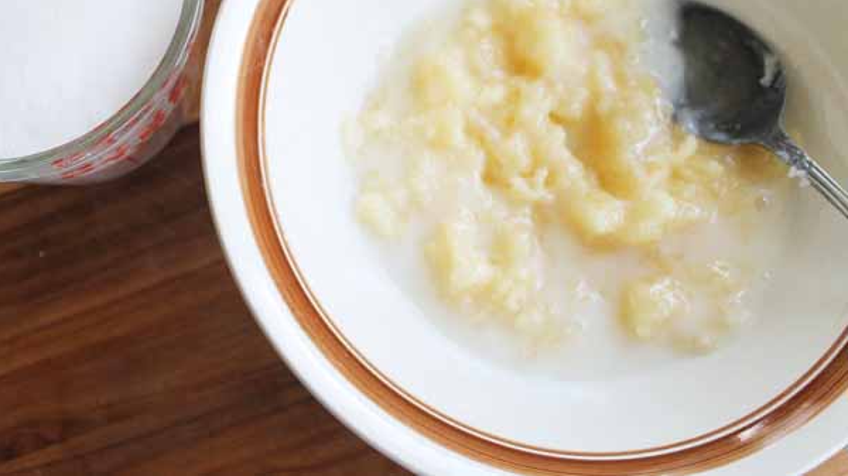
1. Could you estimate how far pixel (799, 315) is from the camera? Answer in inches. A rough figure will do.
16in
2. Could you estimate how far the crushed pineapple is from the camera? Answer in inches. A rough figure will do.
17in
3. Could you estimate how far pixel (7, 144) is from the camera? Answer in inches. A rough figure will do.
16in
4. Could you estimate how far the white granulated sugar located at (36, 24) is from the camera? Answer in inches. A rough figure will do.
16in
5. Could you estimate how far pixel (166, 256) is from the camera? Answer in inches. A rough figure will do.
17in
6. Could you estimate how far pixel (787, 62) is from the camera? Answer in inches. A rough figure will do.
17in
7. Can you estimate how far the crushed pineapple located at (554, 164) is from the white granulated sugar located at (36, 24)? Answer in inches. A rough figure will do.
6in
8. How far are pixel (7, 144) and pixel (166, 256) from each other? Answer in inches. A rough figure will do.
2in
